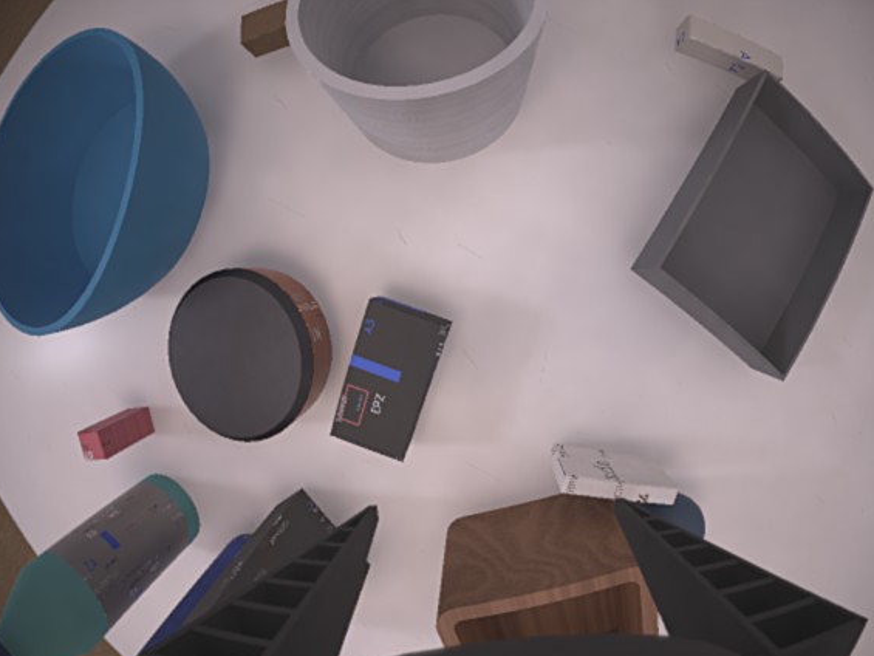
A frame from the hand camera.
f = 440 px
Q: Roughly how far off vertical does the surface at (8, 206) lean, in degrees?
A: approximately 5 deg
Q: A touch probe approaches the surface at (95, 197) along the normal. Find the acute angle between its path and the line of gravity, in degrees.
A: approximately 0 deg
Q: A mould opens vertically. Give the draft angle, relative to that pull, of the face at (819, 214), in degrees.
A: approximately 89 deg
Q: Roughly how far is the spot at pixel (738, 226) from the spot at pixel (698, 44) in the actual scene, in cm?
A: approximately 10 centimeters
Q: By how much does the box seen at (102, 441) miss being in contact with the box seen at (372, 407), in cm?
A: approximately 14 centimeters
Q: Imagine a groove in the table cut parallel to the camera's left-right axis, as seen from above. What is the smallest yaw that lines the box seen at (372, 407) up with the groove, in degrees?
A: approximately 71 deg
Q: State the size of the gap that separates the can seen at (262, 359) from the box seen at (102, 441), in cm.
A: approximately 6 centimeters
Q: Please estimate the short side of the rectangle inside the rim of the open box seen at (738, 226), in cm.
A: approximately 9 centimeters
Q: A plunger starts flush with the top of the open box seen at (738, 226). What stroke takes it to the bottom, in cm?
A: approximately 3 centimeters
